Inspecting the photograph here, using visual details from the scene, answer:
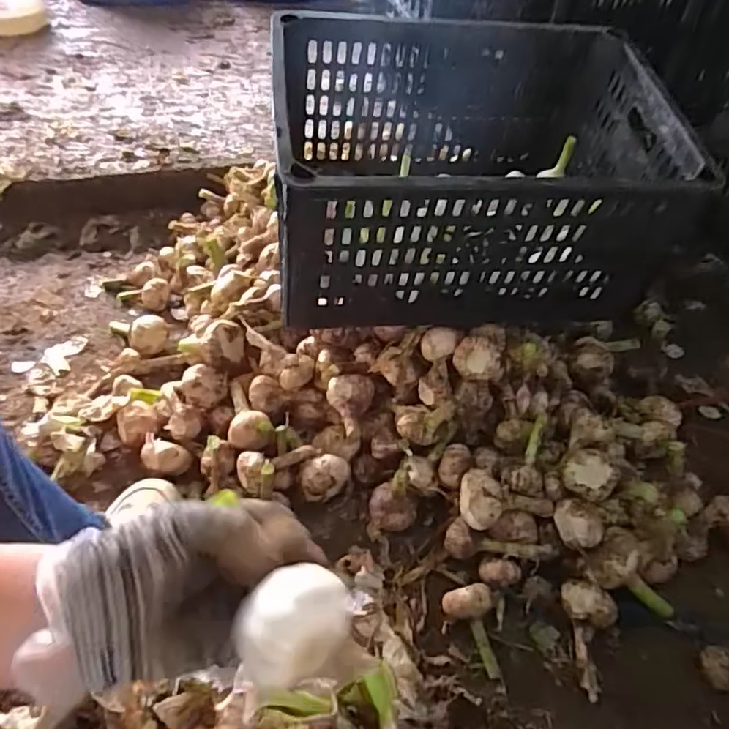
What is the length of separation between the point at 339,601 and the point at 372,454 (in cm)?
46.7

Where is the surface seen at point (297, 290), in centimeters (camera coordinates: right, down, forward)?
(-7.3, -8.1, 60.8)

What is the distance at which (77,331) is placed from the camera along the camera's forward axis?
94.0 centimetres

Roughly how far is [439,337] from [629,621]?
380 millimetres

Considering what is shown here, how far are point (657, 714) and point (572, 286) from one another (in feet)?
1.50

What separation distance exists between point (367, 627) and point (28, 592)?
411 millimetres

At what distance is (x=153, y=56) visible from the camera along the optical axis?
1499 millimetres

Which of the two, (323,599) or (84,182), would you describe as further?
(84,182)

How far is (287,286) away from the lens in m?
0.60

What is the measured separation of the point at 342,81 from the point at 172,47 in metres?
1.15

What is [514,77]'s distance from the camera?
2.291ft

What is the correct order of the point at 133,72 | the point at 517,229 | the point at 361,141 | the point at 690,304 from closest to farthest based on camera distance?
the point at 517,229 < the point at 361,141 < the point at 690,304 < the point at 133,72

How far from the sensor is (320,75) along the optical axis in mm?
690

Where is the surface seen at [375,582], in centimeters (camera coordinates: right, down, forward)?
(1.1, 24.2, 63.4)

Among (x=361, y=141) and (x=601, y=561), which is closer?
(x=601, y=561)

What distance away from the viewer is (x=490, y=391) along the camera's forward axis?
2.326ft

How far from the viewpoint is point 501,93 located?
716 mm

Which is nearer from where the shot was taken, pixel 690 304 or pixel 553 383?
pixel 553 383

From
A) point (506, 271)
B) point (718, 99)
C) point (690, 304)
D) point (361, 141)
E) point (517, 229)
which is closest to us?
point (517, 229)

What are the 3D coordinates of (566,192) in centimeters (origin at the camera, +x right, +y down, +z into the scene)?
(18.9, -16.1, 53.1)

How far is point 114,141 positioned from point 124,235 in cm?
24.0

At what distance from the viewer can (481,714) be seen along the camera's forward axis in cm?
57.8

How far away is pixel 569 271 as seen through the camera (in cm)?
64.4
